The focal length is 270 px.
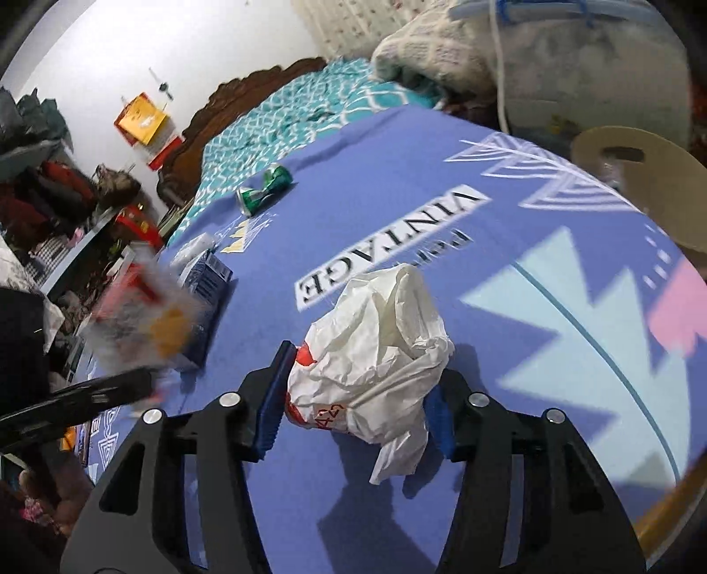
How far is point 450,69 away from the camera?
0.40m

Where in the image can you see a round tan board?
(641, 176)

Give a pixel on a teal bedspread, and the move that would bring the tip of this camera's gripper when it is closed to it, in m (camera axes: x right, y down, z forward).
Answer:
(283, 119), offset (-0.375, -0.913, 1.097)

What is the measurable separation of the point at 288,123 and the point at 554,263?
1.42m

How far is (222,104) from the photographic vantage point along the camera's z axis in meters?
1.64

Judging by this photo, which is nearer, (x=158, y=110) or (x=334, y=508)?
(x=334, y=508)

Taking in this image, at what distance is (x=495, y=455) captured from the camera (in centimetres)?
5.2

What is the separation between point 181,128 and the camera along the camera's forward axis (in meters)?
1.63

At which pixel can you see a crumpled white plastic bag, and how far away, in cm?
(375, 348), 8.9 cm

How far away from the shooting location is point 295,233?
295 millimetres

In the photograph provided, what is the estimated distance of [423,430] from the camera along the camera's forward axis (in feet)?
0.29

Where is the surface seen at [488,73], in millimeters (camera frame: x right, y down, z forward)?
(279, -432, 381)

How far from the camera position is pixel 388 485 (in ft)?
0.32

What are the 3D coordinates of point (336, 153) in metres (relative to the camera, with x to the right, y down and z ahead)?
(-0.031, -0.231, 0.444)

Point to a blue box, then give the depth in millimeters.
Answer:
(206, 286), 252 millimeters

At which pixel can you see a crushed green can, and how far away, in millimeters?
[264,189], 416 millimeters

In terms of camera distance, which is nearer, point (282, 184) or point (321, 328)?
point (321, 328)

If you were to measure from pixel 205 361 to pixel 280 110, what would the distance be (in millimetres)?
1889

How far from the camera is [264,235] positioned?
343 millimetres

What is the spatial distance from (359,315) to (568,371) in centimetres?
9.9

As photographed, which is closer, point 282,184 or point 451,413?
point 451,413

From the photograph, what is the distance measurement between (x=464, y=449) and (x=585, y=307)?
101mm

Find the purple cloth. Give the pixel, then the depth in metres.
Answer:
[507,247], 0.149 metres
